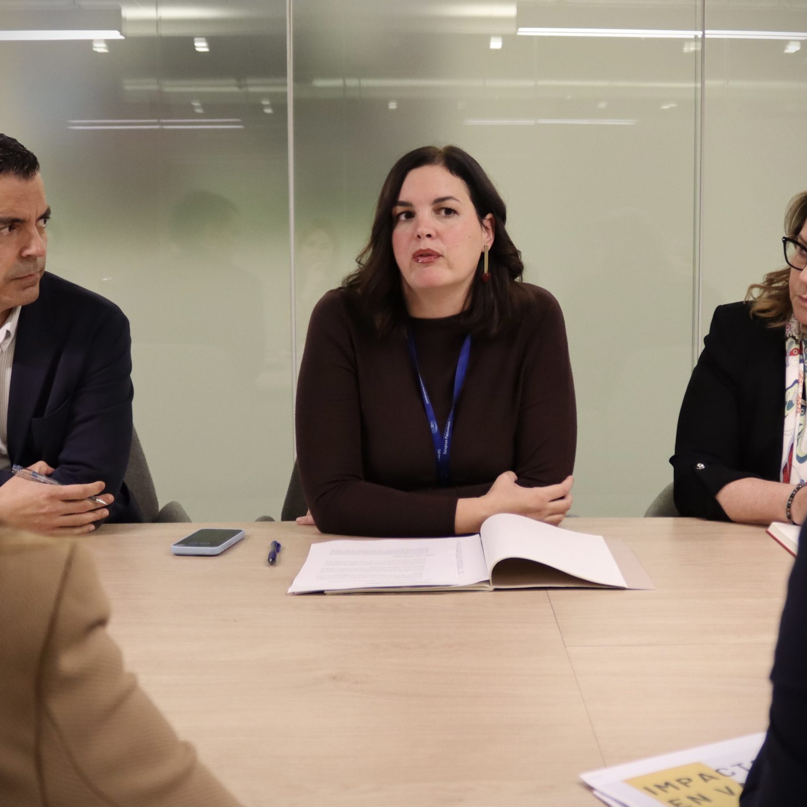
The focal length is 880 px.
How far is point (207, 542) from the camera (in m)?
1.953
